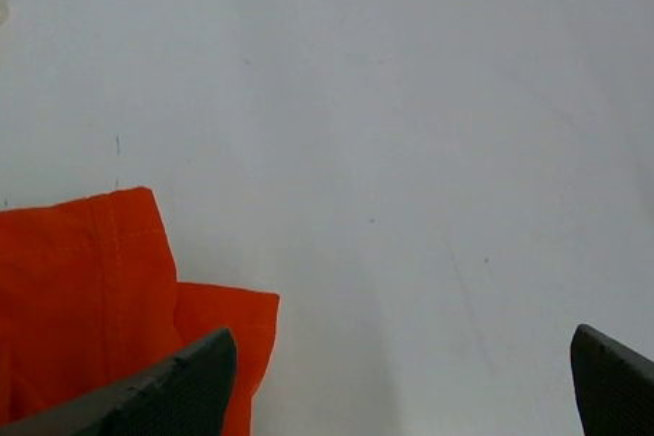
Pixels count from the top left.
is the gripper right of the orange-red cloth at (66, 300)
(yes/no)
Yes
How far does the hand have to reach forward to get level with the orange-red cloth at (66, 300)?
37 millimeters
